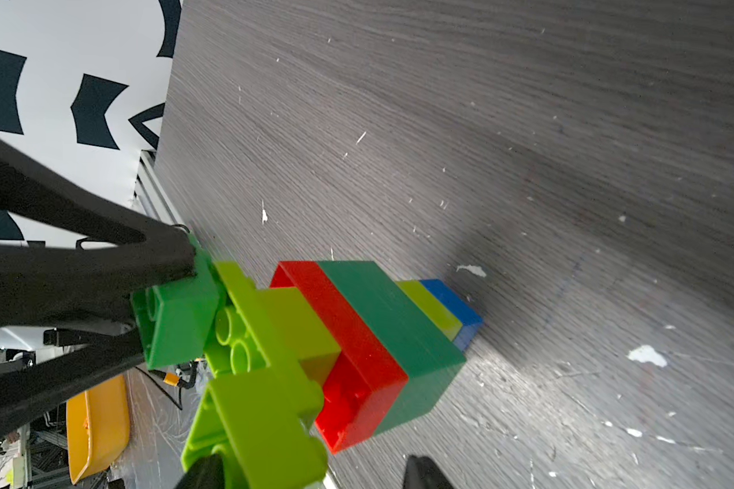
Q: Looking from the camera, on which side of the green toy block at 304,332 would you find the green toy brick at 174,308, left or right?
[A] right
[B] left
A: [B]
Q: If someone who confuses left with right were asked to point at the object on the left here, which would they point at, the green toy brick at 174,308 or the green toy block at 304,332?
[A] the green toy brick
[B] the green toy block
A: [B]
